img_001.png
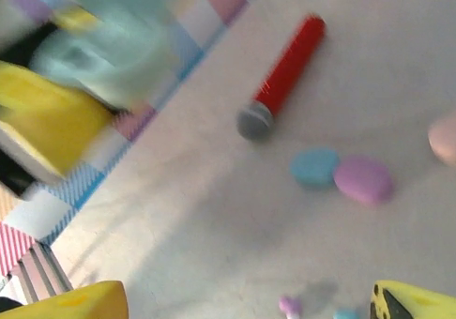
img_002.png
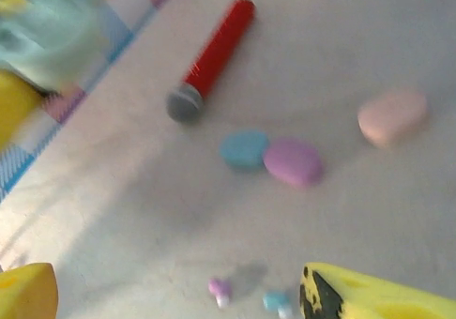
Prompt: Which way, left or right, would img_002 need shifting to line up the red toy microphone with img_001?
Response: Right

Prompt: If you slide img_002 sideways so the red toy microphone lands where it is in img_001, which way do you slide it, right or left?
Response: Right

